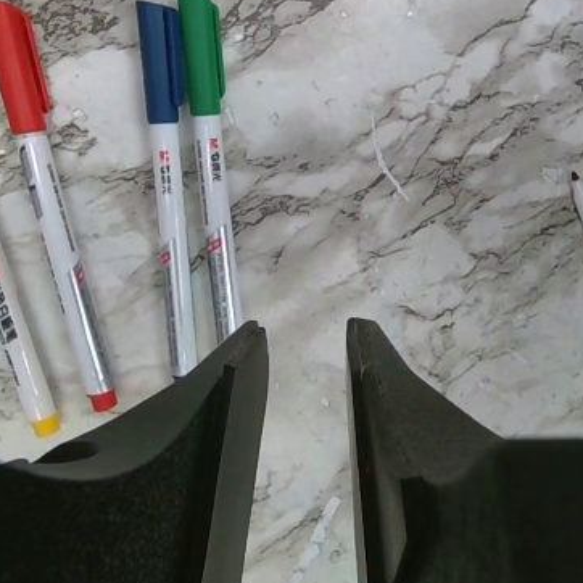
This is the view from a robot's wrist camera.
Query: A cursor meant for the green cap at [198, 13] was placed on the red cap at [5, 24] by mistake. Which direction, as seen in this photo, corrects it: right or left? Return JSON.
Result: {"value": "right"}
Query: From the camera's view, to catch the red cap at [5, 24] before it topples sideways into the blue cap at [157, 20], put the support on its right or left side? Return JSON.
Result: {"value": "right"}
